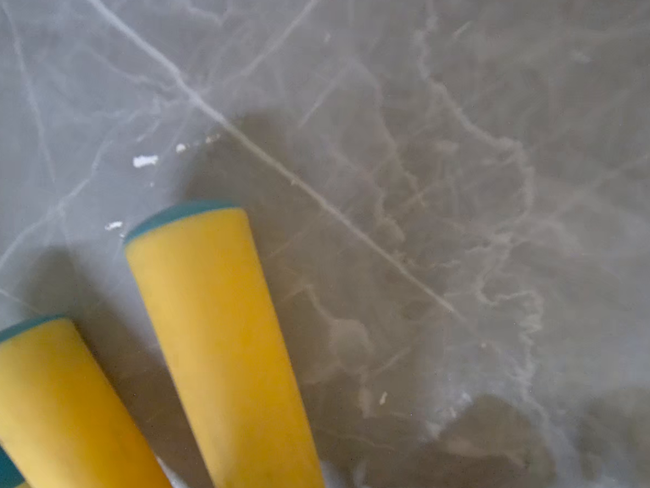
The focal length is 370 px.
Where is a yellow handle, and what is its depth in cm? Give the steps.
Location: (191, 250)
Edges: (195, 436), (302, 404)
Apparent span = √((302 − 195)² + (436 − 404)²) = 112 px
True span ≈ 2.3 cm
Depth = focal length × true span ÷ apparent span = 370 × 2.3 ÷ 112 = 7.6 cm
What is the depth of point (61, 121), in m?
0.089
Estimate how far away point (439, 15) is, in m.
0.075
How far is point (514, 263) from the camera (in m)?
0.085
